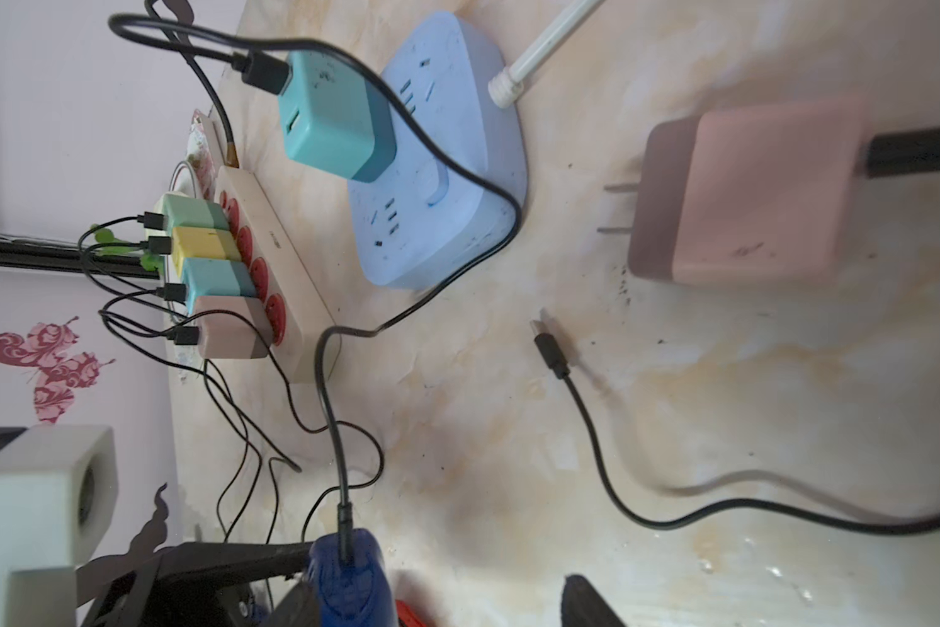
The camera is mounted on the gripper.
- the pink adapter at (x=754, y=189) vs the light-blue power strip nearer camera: The pink adapter.
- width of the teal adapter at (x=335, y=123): 52 mm.
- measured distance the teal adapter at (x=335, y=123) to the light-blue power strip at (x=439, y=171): 49 mm.
